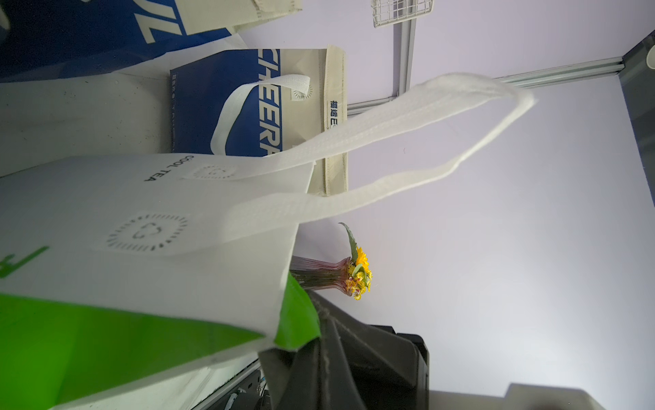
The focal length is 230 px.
Of the surface at [181, 86] and the surface at [415, 248], the camera is farther from the surface at [415, 248].
The 3D distance between the surface at [415, 248] and the surface at [300, 56] comes to 59.9 centimeters.
The surface at [181, 86] lies at a distance from the surface at [85, 73] of about 10.8 centimeters.
Seen from the camera, the surface at [85, 73] lies at a depth of 25.0 centimeters.
The surface at [347, 237] has a depth from the camera of 76.4 centimeters.
From the lens, the surface at [253, 60] is about 31.4 centimeters away.
The camera depth at the surface at [300, 56] is 31.7 centimeters.
